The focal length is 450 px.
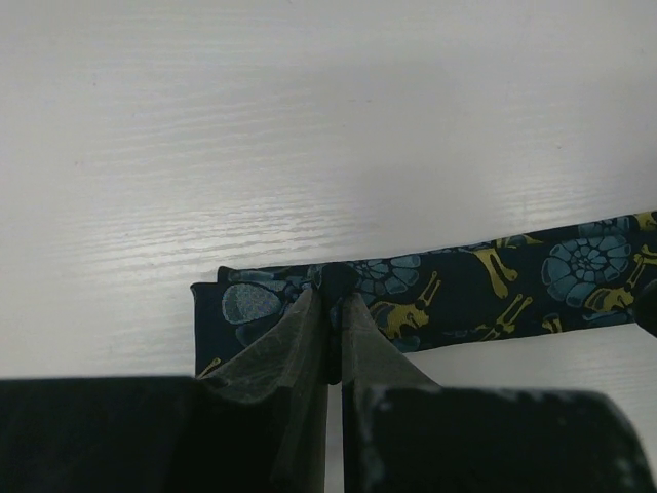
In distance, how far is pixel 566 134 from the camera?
205mm

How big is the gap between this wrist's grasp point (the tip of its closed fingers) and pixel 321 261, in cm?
4.3

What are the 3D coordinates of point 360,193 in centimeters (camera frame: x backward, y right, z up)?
(-19.4, 1.4, 2.3)

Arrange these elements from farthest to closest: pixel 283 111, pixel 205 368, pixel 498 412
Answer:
pixel 283 111
pixel 205 368
pixel 498 412

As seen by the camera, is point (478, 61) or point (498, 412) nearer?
point (498, 412)

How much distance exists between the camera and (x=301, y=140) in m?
0.195

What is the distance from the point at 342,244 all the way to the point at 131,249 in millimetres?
86

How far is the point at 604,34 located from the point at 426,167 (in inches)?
4.60

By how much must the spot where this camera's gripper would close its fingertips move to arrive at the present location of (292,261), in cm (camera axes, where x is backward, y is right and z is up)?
(-3.9, -1.8, 1.2)

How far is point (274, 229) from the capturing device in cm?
19.0

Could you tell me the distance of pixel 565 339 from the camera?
197 mm

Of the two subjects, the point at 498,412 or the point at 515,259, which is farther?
the point at 515,259

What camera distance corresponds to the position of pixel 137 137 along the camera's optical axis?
0.619 feet

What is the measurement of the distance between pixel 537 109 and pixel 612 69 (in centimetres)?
4.7

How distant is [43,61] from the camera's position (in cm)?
18.9

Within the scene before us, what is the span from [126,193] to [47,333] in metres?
0.062

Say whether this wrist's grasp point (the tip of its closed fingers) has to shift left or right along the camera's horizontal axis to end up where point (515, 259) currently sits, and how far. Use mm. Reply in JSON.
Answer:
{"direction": "right", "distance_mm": 78}

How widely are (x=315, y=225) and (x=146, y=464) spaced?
162 millimetres

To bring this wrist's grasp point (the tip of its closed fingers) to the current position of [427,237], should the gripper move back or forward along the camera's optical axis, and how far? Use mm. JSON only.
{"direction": "forward", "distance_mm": 45}

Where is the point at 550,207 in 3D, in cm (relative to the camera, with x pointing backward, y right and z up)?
(-20.1, 10.3, 1.8)

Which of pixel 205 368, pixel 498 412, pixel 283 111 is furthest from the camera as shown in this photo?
pixel 283 111

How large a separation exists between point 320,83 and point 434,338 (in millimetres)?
121

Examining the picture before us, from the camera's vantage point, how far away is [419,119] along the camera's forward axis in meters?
0.200

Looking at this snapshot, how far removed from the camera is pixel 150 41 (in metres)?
0.193

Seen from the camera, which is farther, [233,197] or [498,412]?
[233,197]

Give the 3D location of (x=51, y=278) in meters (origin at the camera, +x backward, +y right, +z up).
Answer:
(-0.180, -0.109, -0.013)

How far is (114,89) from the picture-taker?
0.190 meters
